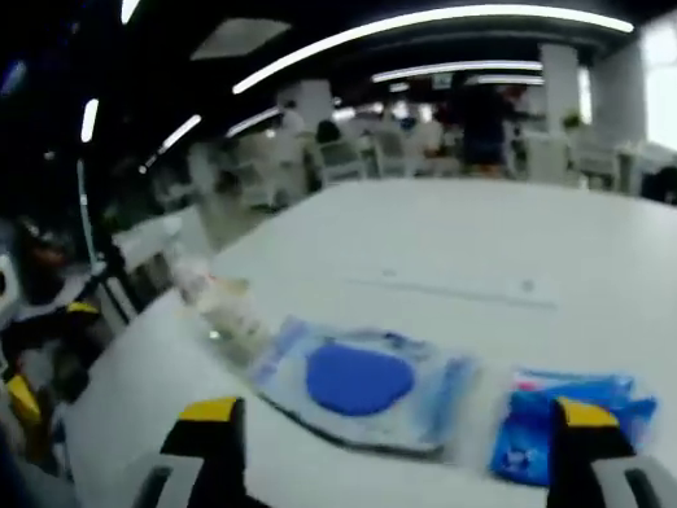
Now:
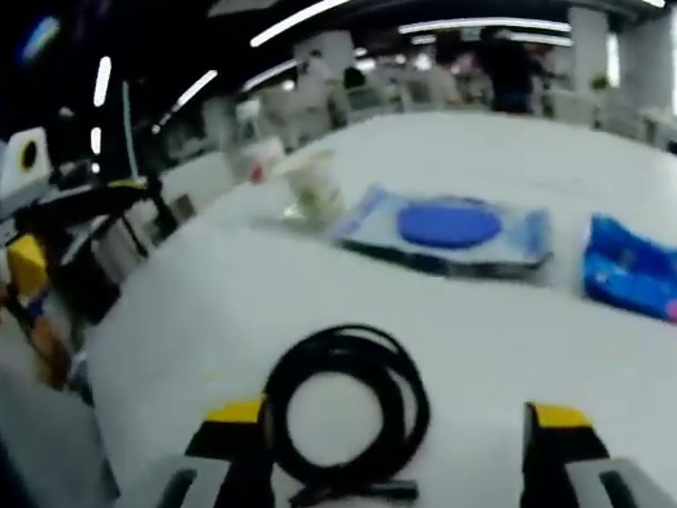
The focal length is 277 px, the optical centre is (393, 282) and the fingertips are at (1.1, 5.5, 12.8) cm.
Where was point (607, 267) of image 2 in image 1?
[526, 444]
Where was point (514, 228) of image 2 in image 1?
[428, 382]
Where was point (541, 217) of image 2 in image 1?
[462, 365]
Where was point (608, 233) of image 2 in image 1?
[532, 403]
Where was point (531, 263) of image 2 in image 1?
[429, 449]
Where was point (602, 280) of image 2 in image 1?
[516, 462]
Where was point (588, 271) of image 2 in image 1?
[501, 451]
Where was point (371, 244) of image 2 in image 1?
[276, 403]
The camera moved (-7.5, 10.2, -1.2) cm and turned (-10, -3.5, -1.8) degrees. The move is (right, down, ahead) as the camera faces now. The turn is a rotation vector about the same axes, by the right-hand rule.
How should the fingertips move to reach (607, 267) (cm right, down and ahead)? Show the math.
In image 1: (526, 444)
Lens distortion: too large to triangulate
Depth ≈ 18.0 cm
Right of the camera ≈ 17.9 cm
Down from the camera ≈ -1.2 cm
From the fingertips = (right, down, depth) − fingertips = (17.9, -1.2, 18.0) − (1.1, 5.5, 12.8) = (16.8, -6.7, 5.2) cm
Between the fingers? no
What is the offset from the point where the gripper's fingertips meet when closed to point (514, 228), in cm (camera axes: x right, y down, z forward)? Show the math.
In image 1: (428, 382)
Lens distortion: too large to triangulate
Depth ≈ 24.4 cm
Right of the camera ≈ 11.6 cm
Down from the camera ≈ -5.2 cm
From the fingertips = (right, down, depth) − fingertips = (11.6, -5.2, 24.4) − (1.1, 5.5, 12.8) = (10.5, -10.7, 11.6) cm
Between the fingers? no
